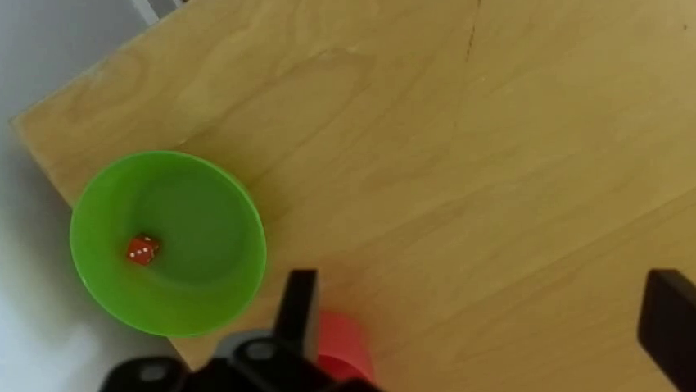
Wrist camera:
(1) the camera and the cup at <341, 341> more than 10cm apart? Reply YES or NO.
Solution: YES
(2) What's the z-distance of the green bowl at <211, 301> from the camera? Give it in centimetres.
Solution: Looks like 40.3cm.
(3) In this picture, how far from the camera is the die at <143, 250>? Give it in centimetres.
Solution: The depth is 40.5cm.
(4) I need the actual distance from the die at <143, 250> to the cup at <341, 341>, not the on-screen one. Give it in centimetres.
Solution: I get 14.9cm.
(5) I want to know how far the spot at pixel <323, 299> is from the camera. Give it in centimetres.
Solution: Around 42.2cm.
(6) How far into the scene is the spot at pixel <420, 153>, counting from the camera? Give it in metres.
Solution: It's 0.395m away.
